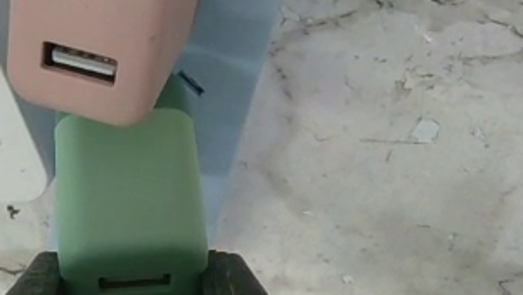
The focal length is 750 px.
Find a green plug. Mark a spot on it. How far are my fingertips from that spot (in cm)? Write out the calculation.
Where the fingertips would meet: pixel (142, 266), depth ≈ 14.9 cm
Green plug: pixel (127, 181), depth ≈ 13.4 cm
Ahead = object depth - fingertip depth = 13.4 - 14.9 = -1.5 cm
Right of the fingertips ≈ -0.2 cm
Down from the fingertips ≈ -1.7 cm
Total distance = sqrt(ahead^2 + right^2 + down^2) = sqrt((-1.5)^2 + (-0.2)^2 + (-1.7)^2) = 2.3 cm
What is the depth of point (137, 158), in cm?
13.6
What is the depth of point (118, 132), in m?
0.139
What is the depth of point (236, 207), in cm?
22.8
